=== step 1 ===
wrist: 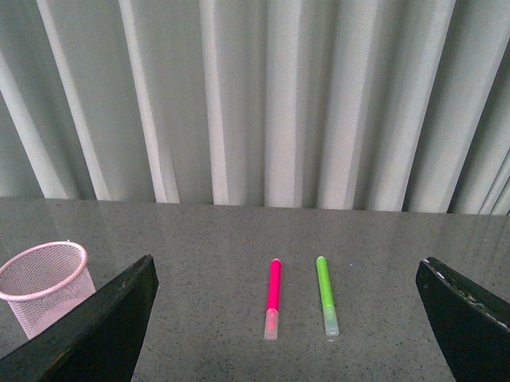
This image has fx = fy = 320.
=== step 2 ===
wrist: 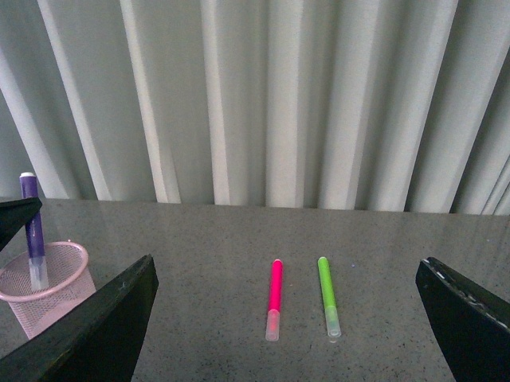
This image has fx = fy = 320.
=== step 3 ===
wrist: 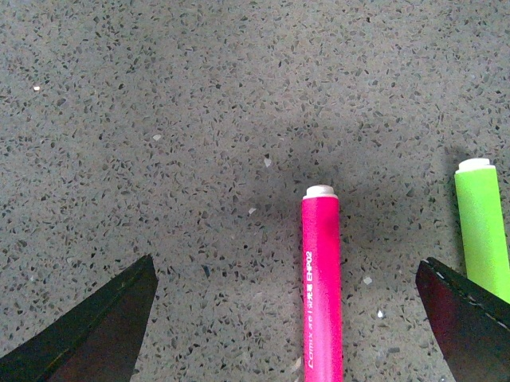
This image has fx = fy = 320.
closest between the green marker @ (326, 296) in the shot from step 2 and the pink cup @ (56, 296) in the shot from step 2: the pink cup
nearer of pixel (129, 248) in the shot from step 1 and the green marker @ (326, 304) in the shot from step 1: the green marker @ (326, 304) in the shot from step 1
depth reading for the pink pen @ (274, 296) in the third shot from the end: 42.7cm
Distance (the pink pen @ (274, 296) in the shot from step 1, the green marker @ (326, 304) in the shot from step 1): 7.0cm
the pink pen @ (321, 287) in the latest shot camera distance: 12.3cm
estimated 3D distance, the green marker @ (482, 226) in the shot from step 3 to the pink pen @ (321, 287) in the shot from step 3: 7.0cm
